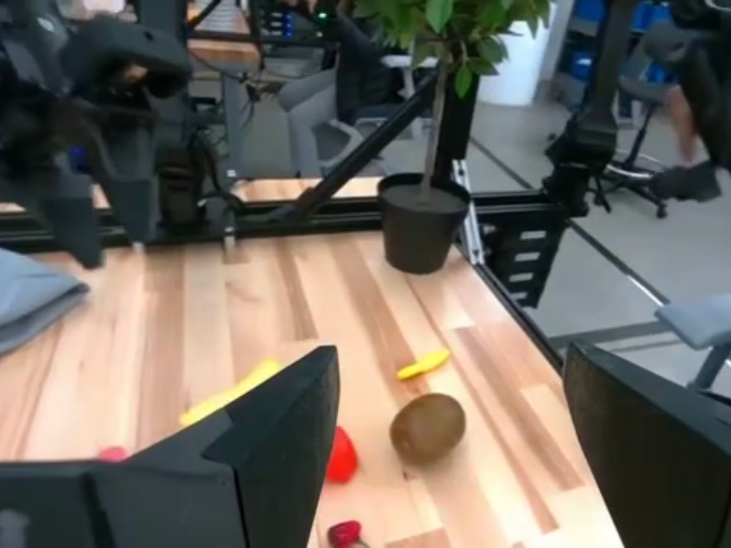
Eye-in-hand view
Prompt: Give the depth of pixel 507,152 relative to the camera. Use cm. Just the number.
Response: 362.3

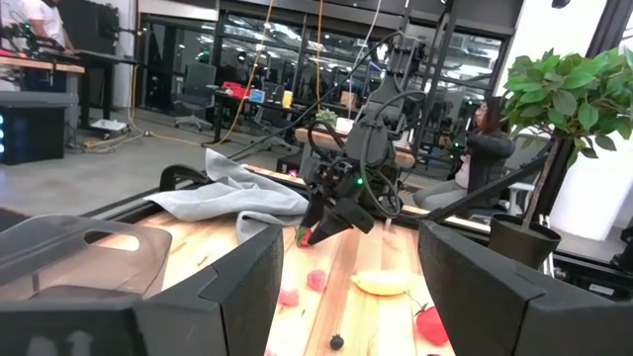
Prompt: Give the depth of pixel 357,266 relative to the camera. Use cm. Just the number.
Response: 53.8

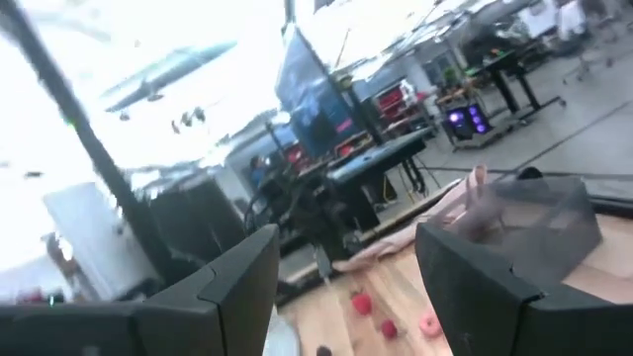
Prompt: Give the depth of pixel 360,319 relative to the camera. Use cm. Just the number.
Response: 53.0

